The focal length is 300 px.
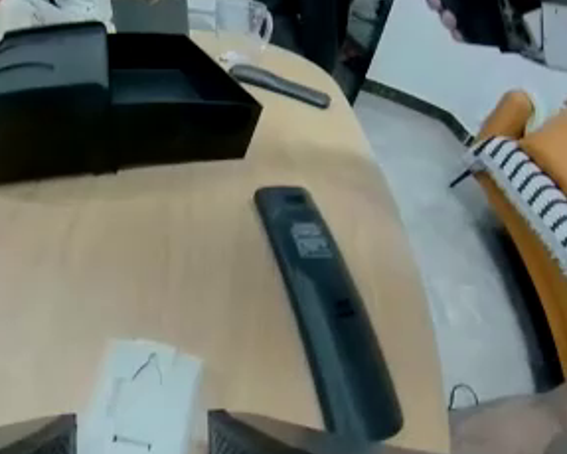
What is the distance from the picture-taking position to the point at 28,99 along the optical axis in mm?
153

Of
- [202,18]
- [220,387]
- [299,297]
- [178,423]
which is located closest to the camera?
[178,423]

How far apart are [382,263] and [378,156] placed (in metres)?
1.32

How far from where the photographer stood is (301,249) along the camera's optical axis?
221 mm

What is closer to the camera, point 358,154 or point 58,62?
point 58,62

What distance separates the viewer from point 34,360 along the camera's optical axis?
11.3cm

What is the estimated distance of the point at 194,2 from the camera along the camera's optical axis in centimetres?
153.7

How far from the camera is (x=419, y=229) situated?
1.22 metres

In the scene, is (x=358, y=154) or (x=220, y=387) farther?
(x=358, y=154)

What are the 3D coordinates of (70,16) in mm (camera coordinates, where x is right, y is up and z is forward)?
(-778, 954, 939)

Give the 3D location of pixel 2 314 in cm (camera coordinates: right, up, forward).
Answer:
(-16.2, -5.1, 11.9)

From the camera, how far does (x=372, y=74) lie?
204.0cm

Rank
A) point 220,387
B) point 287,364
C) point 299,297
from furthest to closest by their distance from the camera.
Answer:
point 299,297
point 287,364
point 220,387

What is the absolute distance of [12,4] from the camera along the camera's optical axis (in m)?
0.72

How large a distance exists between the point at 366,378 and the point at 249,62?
0.52 metres

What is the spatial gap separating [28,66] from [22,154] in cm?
11.0

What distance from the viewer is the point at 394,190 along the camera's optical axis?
4.386 ft

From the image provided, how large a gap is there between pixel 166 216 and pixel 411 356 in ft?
0.69

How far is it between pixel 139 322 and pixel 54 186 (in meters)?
0.15

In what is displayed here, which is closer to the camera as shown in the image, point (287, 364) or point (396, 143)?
point (287, 364)

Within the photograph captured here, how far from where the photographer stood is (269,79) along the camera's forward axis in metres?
0.44

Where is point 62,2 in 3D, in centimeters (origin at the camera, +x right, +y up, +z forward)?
(-78.8, 100.9, 89.5)

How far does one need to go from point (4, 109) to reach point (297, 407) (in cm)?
28.1
